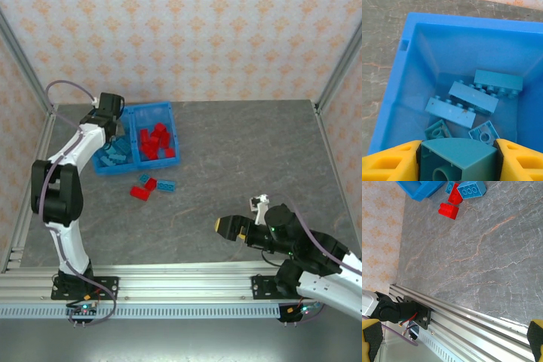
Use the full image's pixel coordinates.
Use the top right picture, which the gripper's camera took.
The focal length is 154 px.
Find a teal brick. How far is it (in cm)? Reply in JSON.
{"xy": [461, 161], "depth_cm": 6.7}
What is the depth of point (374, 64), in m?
0.26
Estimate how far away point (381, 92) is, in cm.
24.7
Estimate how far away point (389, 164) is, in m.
0.07
